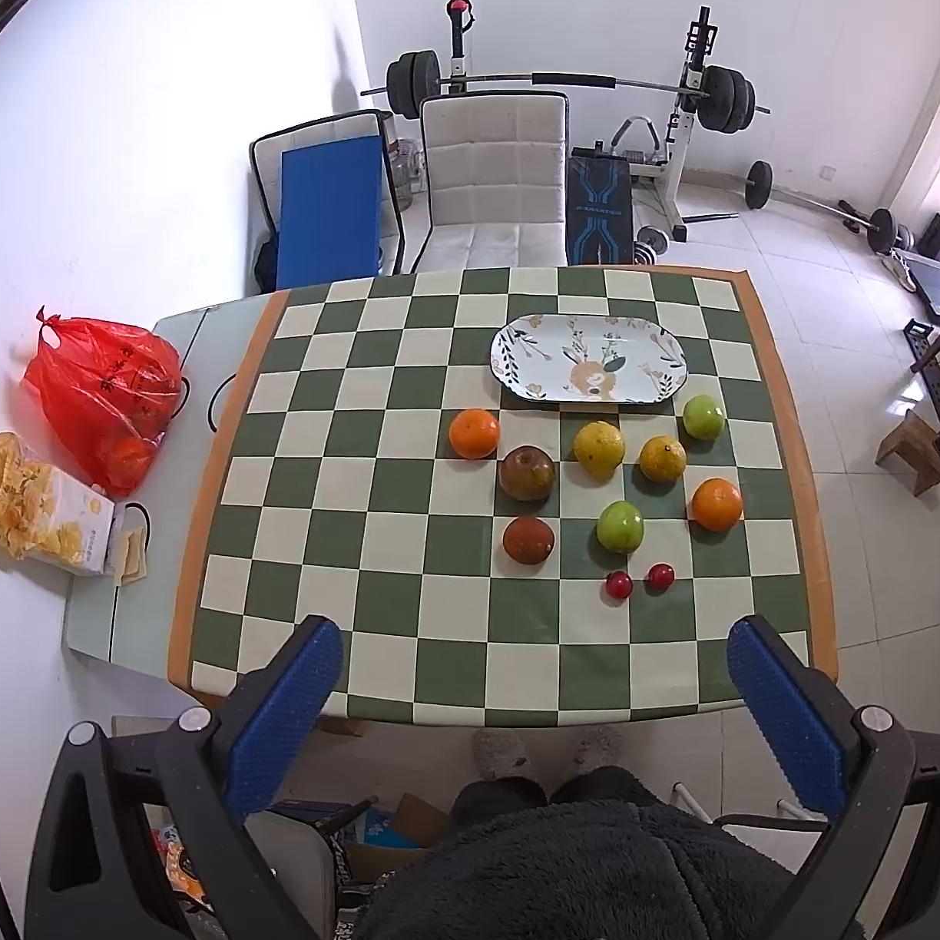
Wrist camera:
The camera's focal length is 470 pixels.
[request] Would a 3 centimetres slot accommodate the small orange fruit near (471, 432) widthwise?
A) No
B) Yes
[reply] A) No
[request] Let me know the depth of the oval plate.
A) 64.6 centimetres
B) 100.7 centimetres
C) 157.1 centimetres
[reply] A) 64.6 centimetres
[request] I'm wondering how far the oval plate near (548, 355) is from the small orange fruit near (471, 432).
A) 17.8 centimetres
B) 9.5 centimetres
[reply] A) 17.8 centimetres
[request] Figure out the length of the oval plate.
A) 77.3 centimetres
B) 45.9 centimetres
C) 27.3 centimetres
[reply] C) 27.3 centimetres
